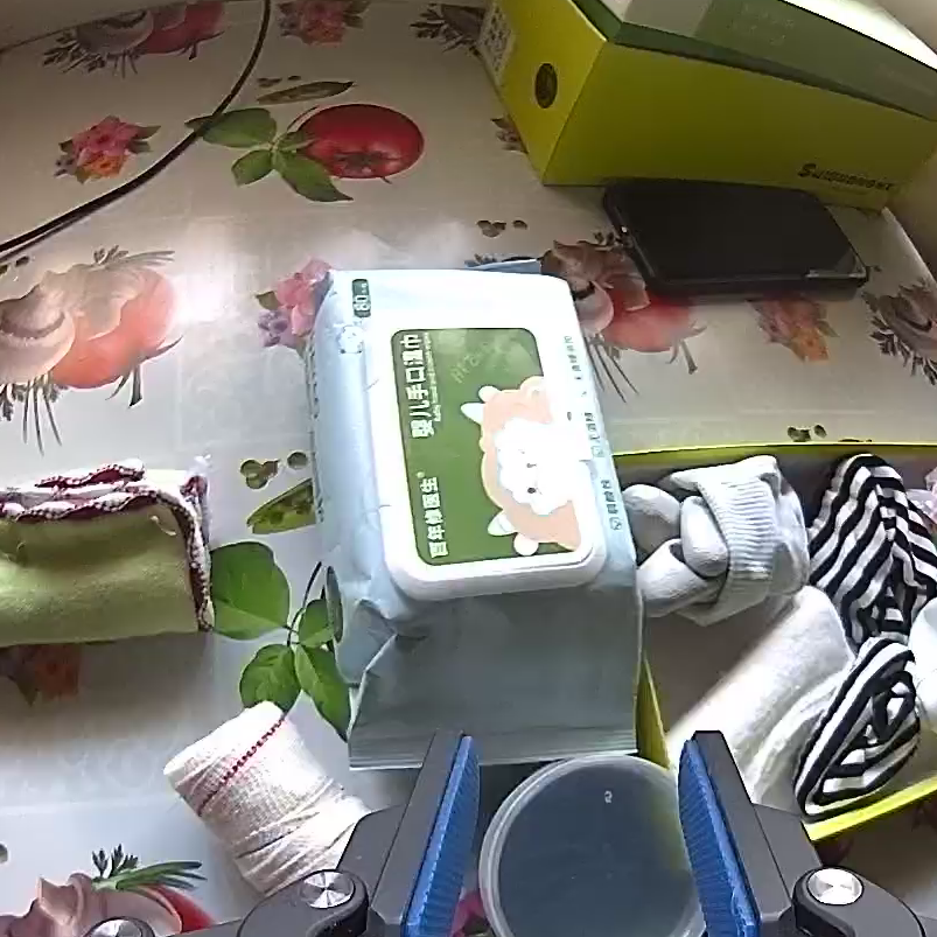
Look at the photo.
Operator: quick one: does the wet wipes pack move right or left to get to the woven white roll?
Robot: Left
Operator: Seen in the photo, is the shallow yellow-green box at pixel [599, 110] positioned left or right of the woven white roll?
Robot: Right
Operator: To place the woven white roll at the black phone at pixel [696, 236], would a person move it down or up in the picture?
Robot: Up
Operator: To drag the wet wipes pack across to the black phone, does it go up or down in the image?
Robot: Up
